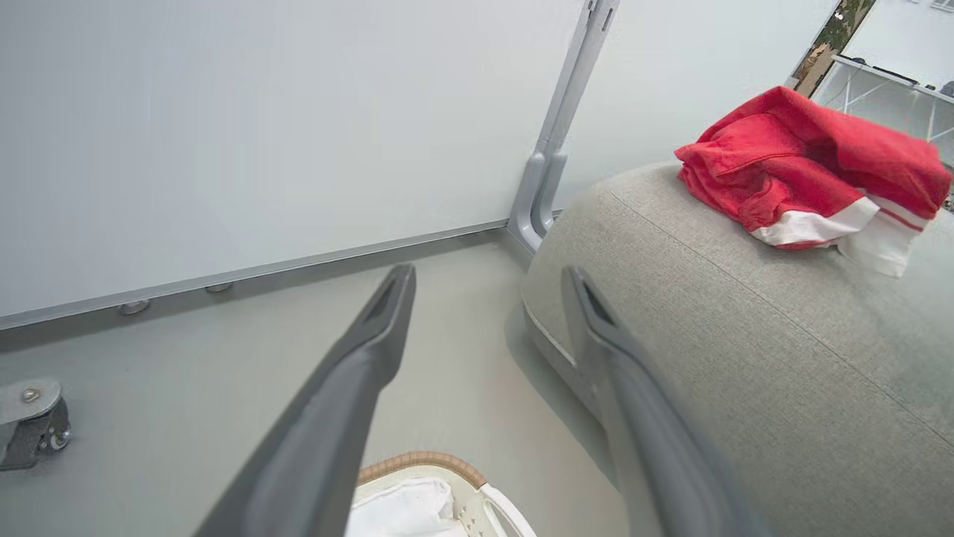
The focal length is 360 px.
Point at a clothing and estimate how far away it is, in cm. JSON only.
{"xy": [812, 168], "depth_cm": 33.4}
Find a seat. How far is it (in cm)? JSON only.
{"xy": [746, 350], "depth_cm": 32.7}
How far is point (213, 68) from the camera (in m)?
0.356
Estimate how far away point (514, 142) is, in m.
0.666
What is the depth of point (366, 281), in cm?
66.3
